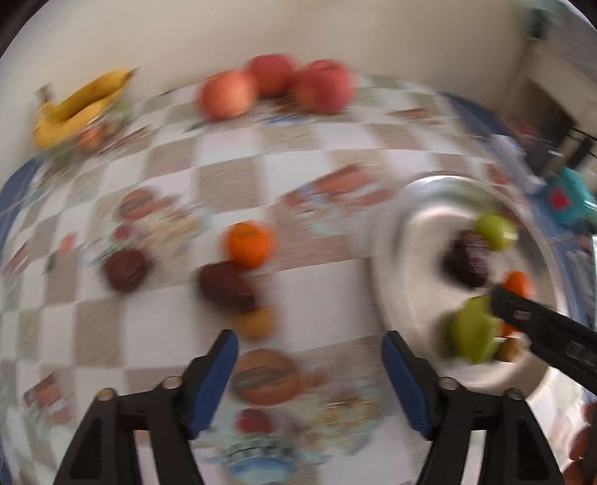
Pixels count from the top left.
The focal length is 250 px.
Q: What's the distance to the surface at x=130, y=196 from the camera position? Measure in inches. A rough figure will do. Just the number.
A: 8
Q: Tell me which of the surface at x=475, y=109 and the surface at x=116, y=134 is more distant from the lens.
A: surface at x=475, y=109
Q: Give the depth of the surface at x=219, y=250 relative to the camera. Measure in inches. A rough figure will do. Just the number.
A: 7
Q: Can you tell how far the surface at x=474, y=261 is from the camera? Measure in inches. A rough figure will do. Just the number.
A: 7
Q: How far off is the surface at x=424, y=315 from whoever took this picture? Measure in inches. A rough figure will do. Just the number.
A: 7
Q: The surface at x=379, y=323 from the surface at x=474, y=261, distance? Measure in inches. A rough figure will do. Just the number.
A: 4
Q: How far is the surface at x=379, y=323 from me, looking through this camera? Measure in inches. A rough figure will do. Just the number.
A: 7
